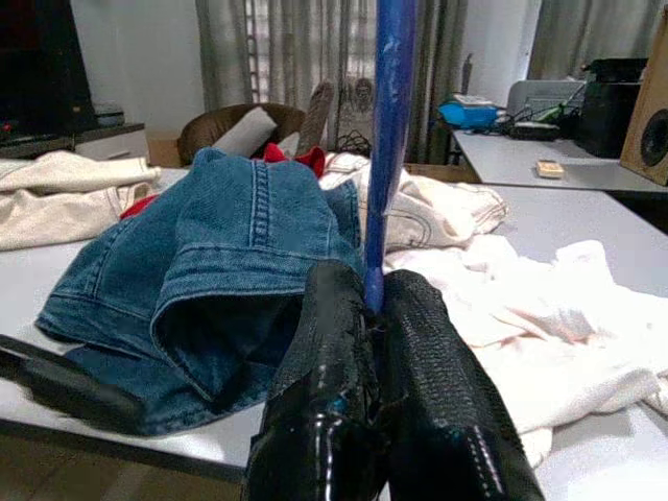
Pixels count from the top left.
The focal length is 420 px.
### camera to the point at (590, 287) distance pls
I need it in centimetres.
30.4 centimetres

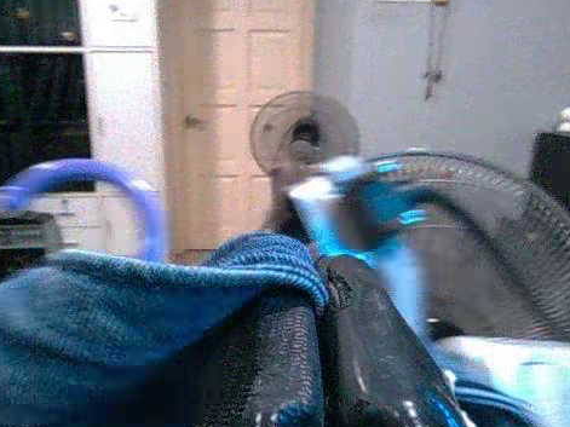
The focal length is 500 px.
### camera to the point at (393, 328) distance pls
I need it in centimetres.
6.9 centimetres

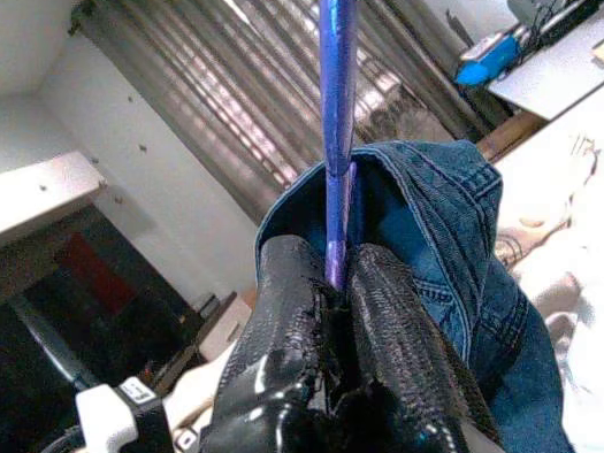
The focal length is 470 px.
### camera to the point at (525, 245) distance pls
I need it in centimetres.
40.7 centimetres

